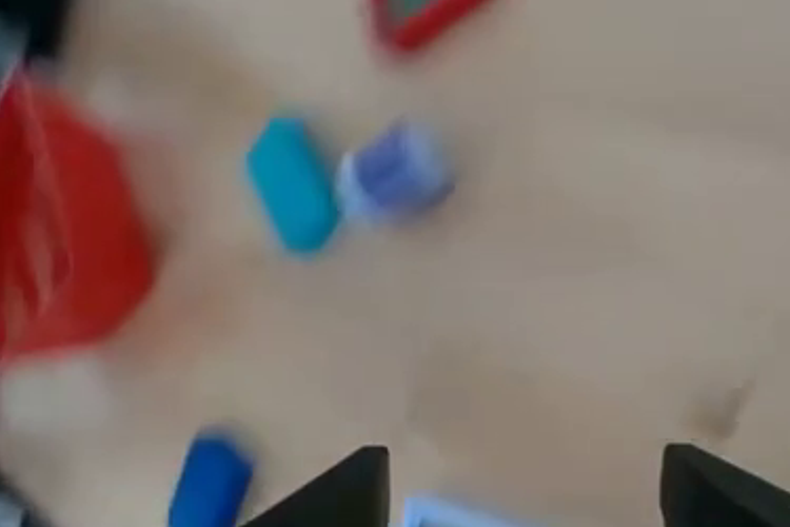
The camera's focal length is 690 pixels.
The forward offset of the blue adapter block located at (287, 165) from the gripper's fingertips along the gripper's pointing direction is 246 mm.
To center on the blue adapter block located at (287, 165), the arm must translate left.
To aim directly at the blue adapter block located at (287, 165), the end effector must shift, in its own camera frame, up.
